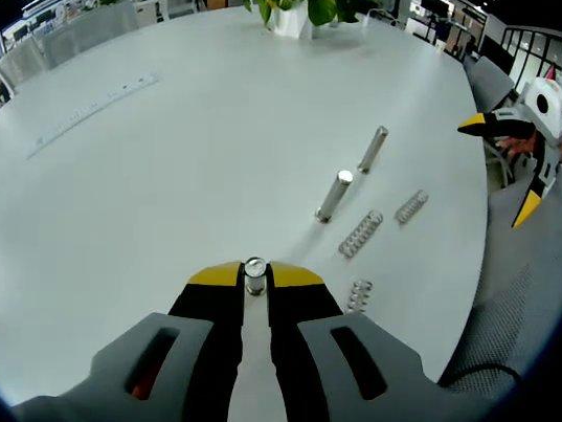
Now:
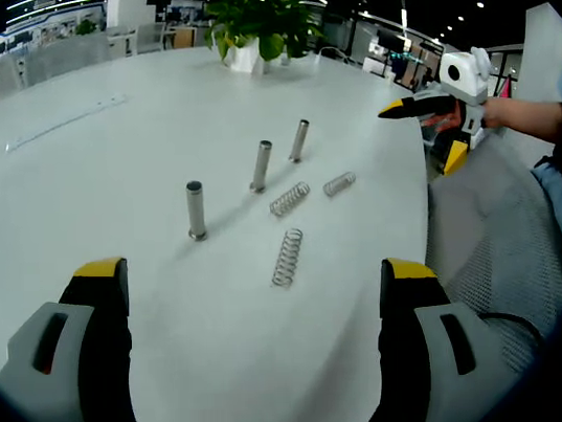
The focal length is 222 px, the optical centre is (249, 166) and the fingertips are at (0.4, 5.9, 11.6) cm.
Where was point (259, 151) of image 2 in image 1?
[334, 184]
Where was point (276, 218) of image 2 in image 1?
[345, 260]
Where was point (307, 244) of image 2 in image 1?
[376, 292]
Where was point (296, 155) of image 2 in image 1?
[366, 165]
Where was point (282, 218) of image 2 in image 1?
[350, 259]
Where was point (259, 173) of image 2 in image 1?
[330, 203]
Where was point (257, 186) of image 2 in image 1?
[325, 216]
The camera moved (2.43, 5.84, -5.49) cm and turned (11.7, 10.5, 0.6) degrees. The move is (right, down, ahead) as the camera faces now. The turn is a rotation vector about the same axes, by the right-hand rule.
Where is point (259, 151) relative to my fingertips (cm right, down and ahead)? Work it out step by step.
Same point in image 1: (334, 184)
Lens distortion: small
Corrected for the turn = (334, 184) rotated by (-11.7, -10.5, -0.6) degrees = (292, 228)
Shift in y = 228 - 151 = 77 px
Pixels from centre = 228 - 166 = 62 px
Depth = (focal length × move down - pixels from centre × move ahead) / shift = (222 × 5.84 - 62 × (-5.49)) / 77 = (1296.48 - (-340.38)) / 77 = 1636.86 / 77 = 21.3 cm
Right of the camera = (x - centre x) × depth / focal length = (259 - 249) × 21.3 / 222 = 1.0 cm
Down from the camera = (y - centre y) × depth / focal length = (151 - 166) × 21.3 / 222 = -1.4 cm
Offset = (right, down, depth) - fingertips = (1.0, -1.4, 21.3) - (0.4, 5.9, 11.6) = (0.6, -7.3, 9.7) cm
Would closing now pinch that exact spot? no
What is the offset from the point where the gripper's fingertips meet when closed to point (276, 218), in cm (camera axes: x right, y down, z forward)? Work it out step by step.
Same point in image 1: (345, 260)
Lens distortion: too large to triangulate
Depth ≈ 21.0 cm
Right of the camera = (x - centre x) × depth / focal length = (276 - 249) × 21.0 / 222 = 2.6 cm
Down from the camera = (y - centre y) × depth / focal length = (218 - 166) × 21.0 / 222 = 4.9 cm
Offset = (right, down, depth) - fingertips = (2.6, 4.9, 21.0) - (0.4, 5.9, 11.6) = (2.2, -1.0, 9.4) cm
Would closing now pinch that exact spot? no
